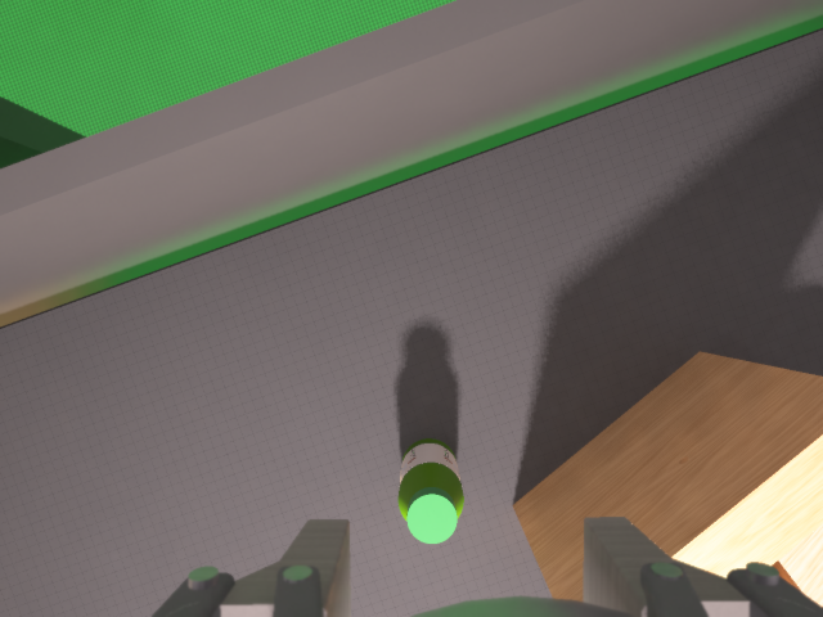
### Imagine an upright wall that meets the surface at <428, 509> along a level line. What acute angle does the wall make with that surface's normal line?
0 degrees.

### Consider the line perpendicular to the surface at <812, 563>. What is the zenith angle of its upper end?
0 degrees.

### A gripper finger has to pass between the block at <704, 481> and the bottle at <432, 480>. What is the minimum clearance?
5.1 centimeters.

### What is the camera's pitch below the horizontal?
88 degrees.

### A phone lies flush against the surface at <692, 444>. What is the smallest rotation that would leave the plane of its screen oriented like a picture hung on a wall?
0 degrees.

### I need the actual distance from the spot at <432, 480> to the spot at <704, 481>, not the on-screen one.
15.5 centimeters.

